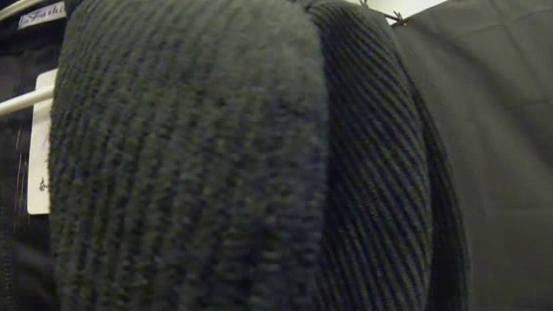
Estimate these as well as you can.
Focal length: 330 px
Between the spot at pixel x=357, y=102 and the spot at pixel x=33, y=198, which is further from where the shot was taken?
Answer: spot at pixel x=33, y=198
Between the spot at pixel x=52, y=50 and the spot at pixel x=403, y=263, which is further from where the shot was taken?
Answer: spot at pixel x=52, y=50
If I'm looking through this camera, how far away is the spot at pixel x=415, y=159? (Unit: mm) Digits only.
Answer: 93
